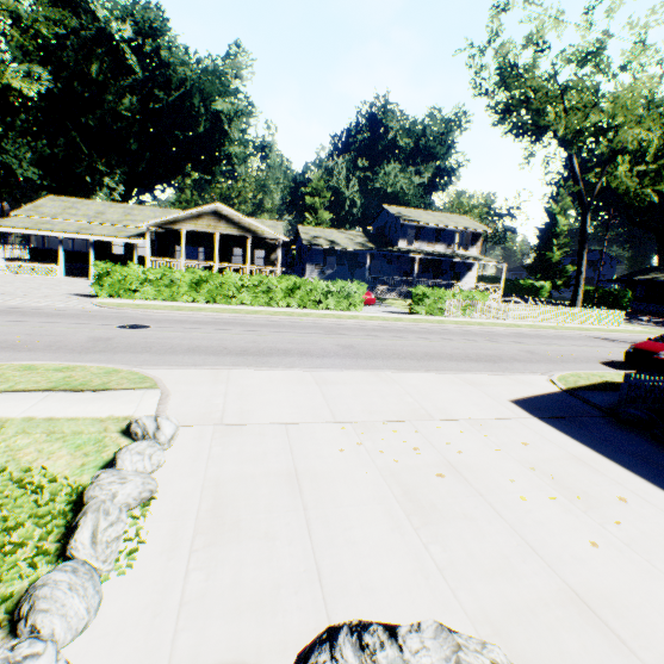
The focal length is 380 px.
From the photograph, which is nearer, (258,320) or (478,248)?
(258,320)

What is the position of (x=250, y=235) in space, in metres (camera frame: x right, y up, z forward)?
(-6.53, 7.90, 31.03)

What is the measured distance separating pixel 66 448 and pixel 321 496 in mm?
3876

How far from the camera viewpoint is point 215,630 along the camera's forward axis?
3259 millimetres

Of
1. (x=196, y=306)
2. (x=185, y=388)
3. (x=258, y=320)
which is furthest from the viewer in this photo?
(x=196, y=306)

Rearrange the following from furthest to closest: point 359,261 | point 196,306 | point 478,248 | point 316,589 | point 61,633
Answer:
1. point 478,248
2. point 359,261
3. point 196,306
4. point 316,589
5. point 61,633

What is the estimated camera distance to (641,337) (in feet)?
77.5

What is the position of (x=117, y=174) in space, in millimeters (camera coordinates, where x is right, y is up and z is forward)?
(-33275, 24588, 59870)

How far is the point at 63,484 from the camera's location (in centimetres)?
494

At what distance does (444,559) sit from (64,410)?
6.54 meters

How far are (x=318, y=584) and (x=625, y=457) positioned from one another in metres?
6.34

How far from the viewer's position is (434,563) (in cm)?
411

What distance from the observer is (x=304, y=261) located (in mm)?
41306

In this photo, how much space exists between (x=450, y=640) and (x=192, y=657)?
2143mm

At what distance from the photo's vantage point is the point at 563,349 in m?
17.1

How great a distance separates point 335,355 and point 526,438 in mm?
6479

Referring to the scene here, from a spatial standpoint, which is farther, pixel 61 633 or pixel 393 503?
pixel 393 503

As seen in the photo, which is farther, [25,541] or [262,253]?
[262,253]

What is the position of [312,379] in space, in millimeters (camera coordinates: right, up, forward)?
(-466, -1199, 9790)

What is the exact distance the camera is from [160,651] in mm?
3067

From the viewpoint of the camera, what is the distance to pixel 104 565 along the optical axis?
145 inches

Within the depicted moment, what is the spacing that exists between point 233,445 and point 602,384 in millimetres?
11071

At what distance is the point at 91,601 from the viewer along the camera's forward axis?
3.22 metres
